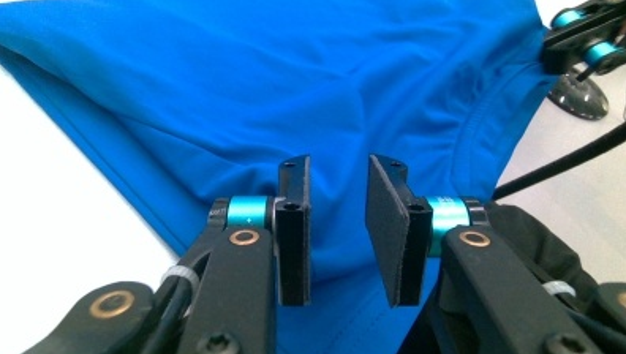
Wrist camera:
Q1. Can you tell me whether pixel 328,324 or pixel 195,138 is closer to the camera?
A1. pixel 328,324

Q2. Please verify whether the lens is less than 50 millimetres from pixel 68,255.
A2. No.

Q3. How far back is pixel 228,112 relative to pixel 117,161, as seen by the camera? [millimeters] Leave out the unit.
A3. 24

Q4. From this vantage point, how far off is pixel 165,33? [millimeters] Leave out the unit.
A4. 178

Q5. What is the true 3D distance from pixel 328,324 to pixel 228,112? [millimeters] Leave out the unit.
A5. 107

Q6. how far away is pixel 233,94 from the camera in this shot
[millimeters] Leave out the unit.
A6. 174

